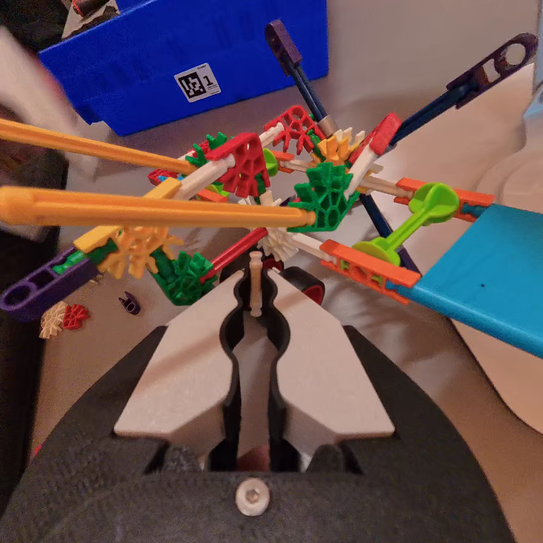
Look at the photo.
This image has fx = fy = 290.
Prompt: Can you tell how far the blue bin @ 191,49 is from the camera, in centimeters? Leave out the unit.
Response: 28

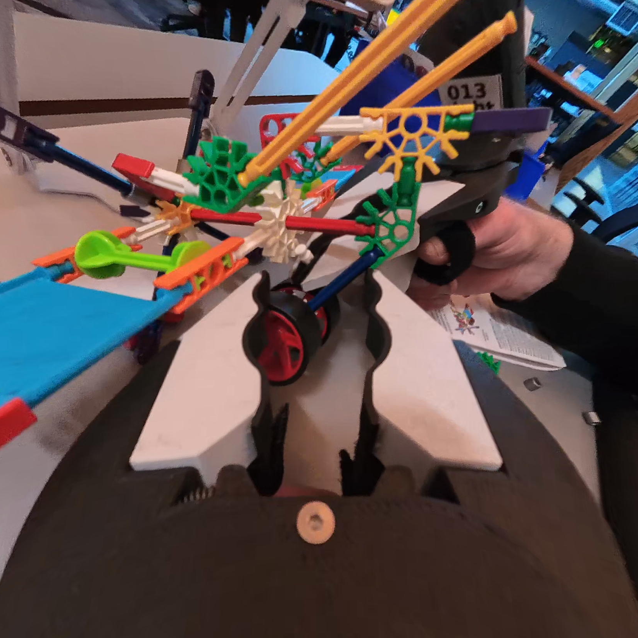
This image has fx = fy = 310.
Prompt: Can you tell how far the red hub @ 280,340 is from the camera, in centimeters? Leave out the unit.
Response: 15

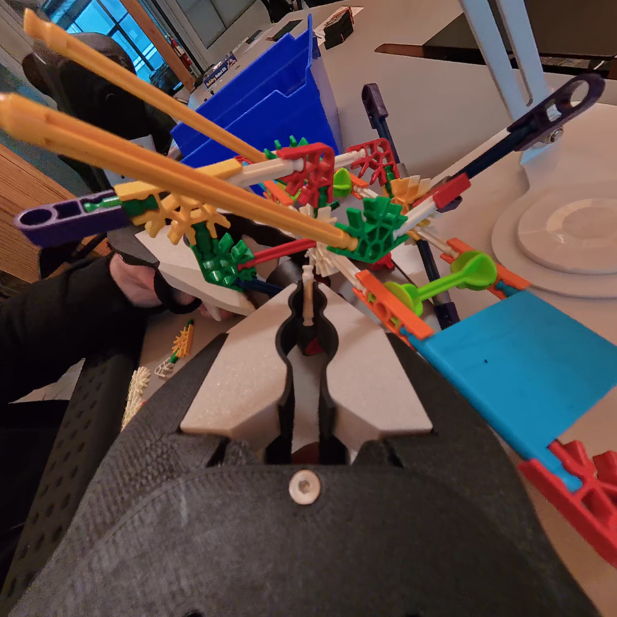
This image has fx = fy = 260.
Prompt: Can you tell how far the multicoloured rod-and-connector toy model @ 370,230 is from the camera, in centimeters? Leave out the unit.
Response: 10

